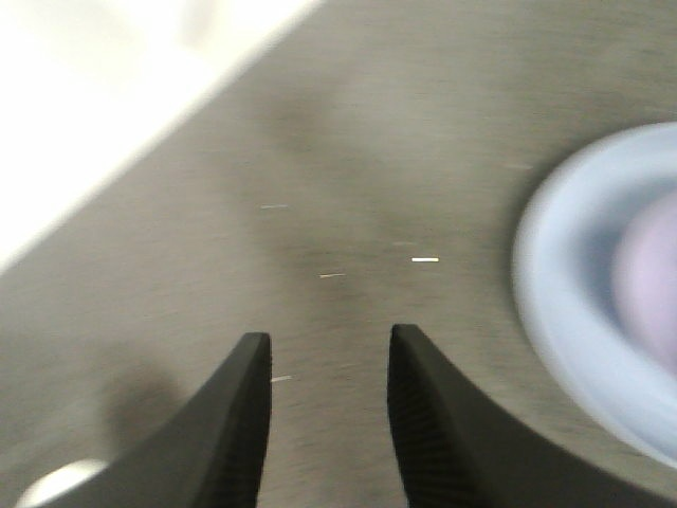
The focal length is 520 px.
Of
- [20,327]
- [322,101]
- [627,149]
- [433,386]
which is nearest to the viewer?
[433,386]

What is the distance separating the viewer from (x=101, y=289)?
1.599 ft

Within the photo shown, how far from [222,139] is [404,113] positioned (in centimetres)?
17.4

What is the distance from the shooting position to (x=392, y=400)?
11.1 centimetres

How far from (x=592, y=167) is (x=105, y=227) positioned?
0.427 m

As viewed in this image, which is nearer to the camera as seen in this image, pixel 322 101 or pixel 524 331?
pixel 524 331

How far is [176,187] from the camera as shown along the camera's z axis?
49.4cm

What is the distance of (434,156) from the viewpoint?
0.413 metres

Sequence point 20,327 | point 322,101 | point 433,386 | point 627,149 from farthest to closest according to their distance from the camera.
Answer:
point 20,327
point 322,101
point 627,149
point 433,386

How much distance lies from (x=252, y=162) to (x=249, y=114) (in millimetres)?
51

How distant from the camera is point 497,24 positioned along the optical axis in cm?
43.0

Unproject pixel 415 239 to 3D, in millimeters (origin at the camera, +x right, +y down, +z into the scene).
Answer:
(66, 6, 396)

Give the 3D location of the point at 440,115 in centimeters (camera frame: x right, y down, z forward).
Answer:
(9.1, -9.4, 42.3)

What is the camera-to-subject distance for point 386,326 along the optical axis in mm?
383

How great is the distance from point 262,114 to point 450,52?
0.575 feet

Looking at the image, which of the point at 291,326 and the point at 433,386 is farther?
the point at 291,326

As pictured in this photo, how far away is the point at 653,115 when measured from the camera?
0.365 meters

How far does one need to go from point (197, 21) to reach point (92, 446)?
0.377 meters

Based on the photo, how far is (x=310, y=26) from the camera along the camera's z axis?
0.499m

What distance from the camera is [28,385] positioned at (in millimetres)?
483

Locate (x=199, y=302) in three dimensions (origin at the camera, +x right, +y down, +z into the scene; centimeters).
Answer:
(-11.1, 6.0, 44.6)

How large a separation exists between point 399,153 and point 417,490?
0.350m
